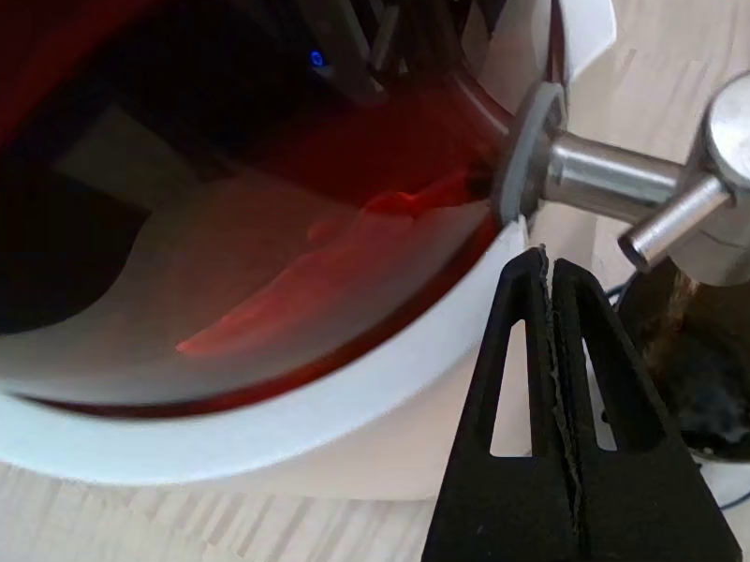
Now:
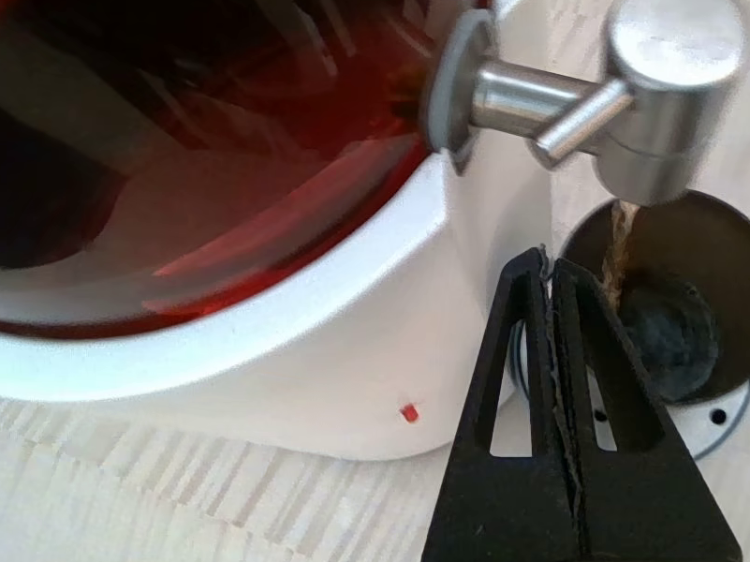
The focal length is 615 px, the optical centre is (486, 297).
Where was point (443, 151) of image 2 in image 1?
[515, 223]
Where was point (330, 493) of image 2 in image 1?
[363, 533]
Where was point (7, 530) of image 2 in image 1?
out of view
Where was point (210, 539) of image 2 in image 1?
out of view
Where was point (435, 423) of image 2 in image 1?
hidden
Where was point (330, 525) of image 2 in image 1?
out of view
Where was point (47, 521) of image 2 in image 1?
out of view
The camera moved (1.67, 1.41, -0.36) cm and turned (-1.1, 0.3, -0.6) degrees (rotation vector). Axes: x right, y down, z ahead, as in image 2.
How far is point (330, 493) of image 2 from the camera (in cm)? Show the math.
Same point in image 1: (363, 533)
Lens distortion: small
Without the rotation = (363, 533) rotated by (1.1, -0.3, 0.6) degrees = (358, 518)
Parallax in x = 358 - 330 = 28 px
Pixels from centre = 358 - 486 = -128 px
Depth = (focal length × move right - pixels from centre × move ahead) / parallax = (615 × 1.67 - (-128) × (-0.36)) / 28 = (1027.05 - 46.08) / 28 = 980.97 / 28 = 35.0 cm
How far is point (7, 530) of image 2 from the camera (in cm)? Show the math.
Same point in image 1: out of view, so can't triangulate
Estimated depth ≈ 37.7 cm
